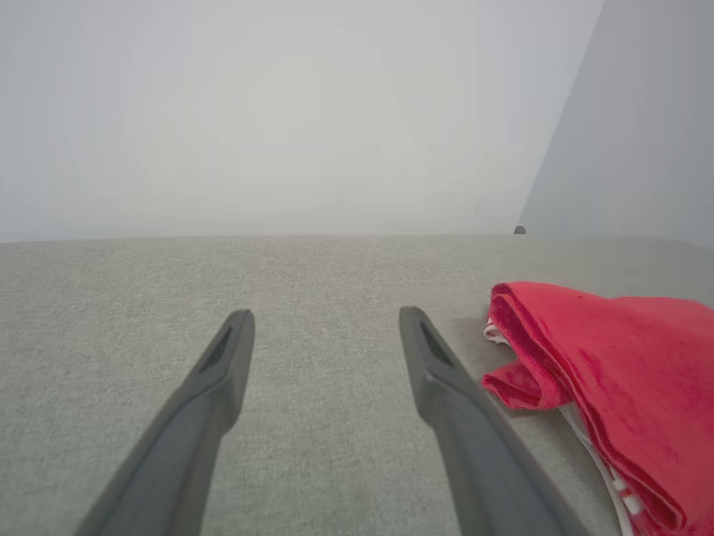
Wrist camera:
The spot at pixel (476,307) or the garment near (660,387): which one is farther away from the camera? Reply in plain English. It's the spot at pixel (476,307).
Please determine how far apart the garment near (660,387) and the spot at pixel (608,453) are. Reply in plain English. I'd say 5.4 cm.
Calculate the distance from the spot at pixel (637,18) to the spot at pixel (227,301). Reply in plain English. 73.5 cm or so.
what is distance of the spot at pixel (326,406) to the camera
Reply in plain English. That's 20.4 cm.
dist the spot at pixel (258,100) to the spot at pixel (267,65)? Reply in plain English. roughly 4.6 cm
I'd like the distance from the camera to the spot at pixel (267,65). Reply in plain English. I'd estimate 48.4 cm.
